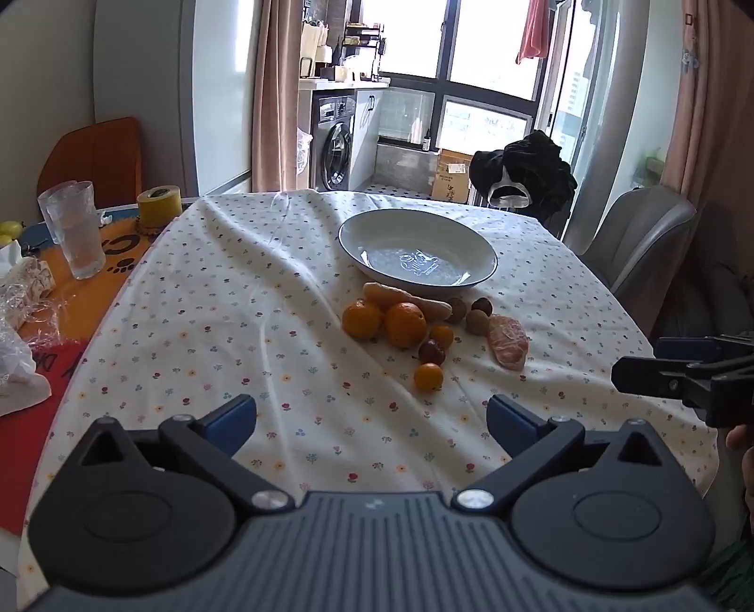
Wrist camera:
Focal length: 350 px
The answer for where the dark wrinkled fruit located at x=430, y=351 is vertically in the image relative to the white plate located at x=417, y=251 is down.
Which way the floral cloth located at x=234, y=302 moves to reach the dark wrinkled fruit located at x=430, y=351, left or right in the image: right.
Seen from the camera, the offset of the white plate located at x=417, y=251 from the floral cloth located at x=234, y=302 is 21.5 cm to the right, 7.6 cm up and 12.4 cm forward.
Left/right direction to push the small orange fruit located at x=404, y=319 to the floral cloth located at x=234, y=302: left.
